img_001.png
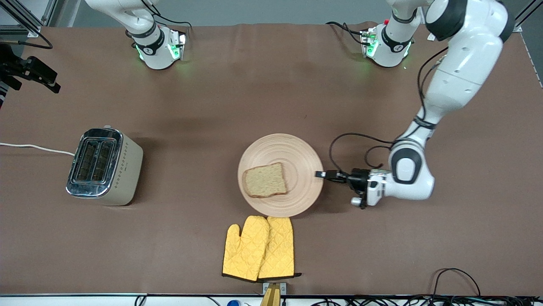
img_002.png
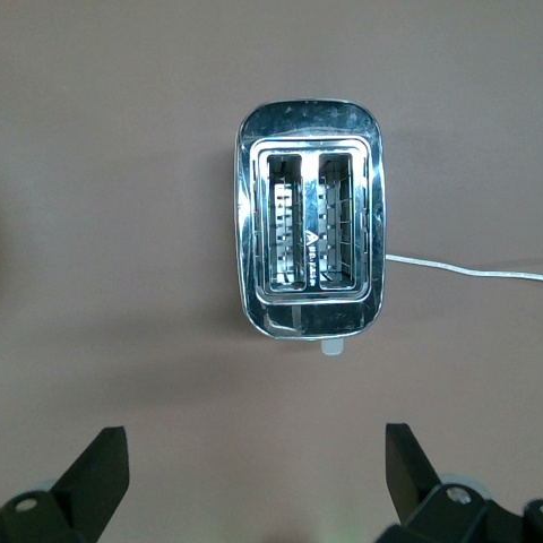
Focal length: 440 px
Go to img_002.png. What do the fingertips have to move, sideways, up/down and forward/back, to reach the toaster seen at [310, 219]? Right 3.9 centimeters; up 8.1 centimeters; forward 30.0 centimeters.
